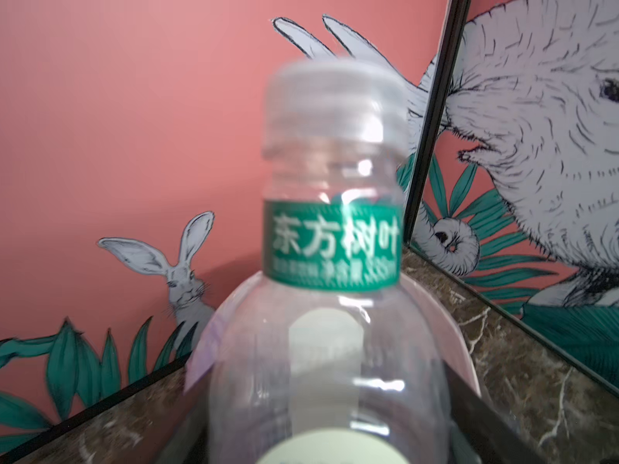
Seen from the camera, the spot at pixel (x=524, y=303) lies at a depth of 63 centimetres.
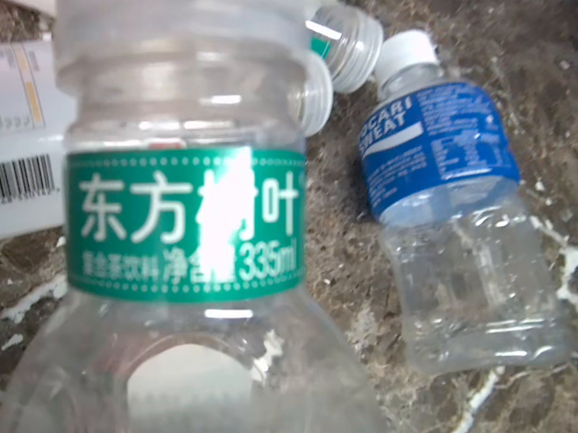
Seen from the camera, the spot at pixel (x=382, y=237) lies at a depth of 25 centimetres.
